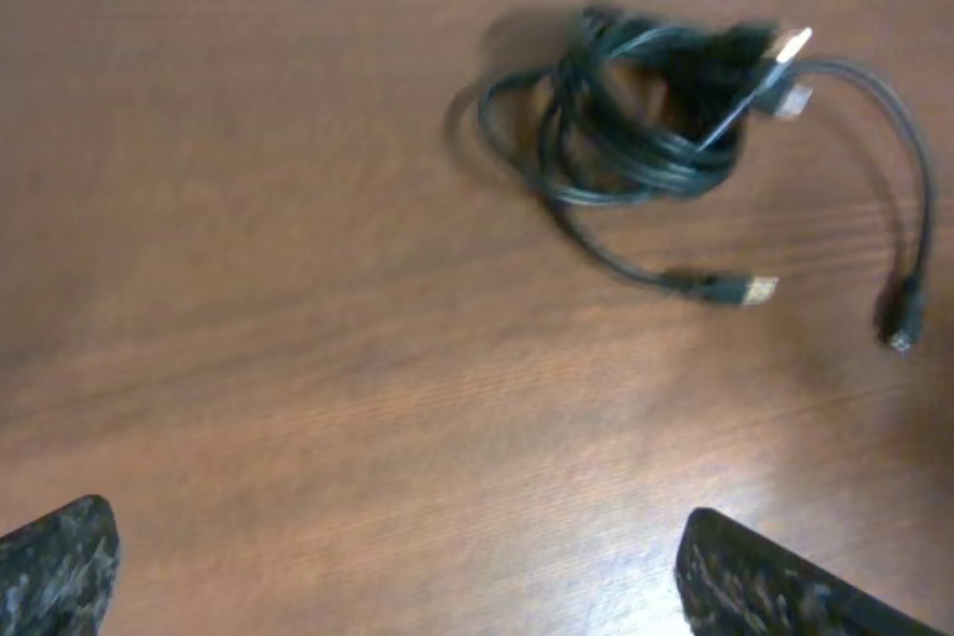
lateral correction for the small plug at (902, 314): Right
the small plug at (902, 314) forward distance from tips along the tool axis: 22.4 centimetres
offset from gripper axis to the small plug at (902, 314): Right: 27.4 centimetres, then down: 6.4 centimetres
